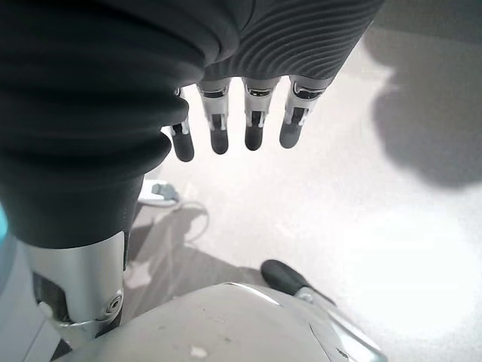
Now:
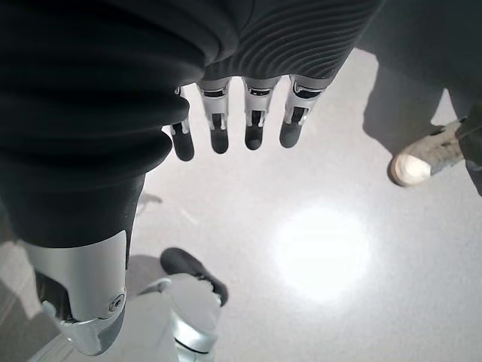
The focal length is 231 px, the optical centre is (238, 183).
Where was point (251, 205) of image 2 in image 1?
[353, 215]
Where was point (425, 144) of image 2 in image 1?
out of view
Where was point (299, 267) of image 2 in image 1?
[419, 287]
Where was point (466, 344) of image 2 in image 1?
out of view
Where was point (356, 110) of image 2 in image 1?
out of view
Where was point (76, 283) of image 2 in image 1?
on the gripper
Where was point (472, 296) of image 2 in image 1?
out of view
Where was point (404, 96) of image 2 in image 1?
out of view
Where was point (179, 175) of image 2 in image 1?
[272, 186]
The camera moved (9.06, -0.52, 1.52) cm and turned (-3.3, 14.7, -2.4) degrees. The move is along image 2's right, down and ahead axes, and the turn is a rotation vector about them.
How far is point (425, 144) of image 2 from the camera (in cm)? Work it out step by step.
Match in image 1: out of view, so can't triangulate
Depth: about 59.6 cm
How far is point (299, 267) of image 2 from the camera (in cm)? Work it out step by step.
Match in image 1: (419, 287)
Lens distortion: small
Without the rotation = (419, 287) rotated by (3.3, -14.7, 2.4) degrees = (332, 263)
Disparity in x = 332 - 299 = 33 px
Pixels from centre = 332 - 238 = 94 px
Depth = (focal length * move right - pixels from centre * move ahead) / disparity = (231 * 9.06 - 94 * 1.52) / 33 = (2092.86 - 142.88) / 33 = 1949.98 / 33 = 59.1 cm
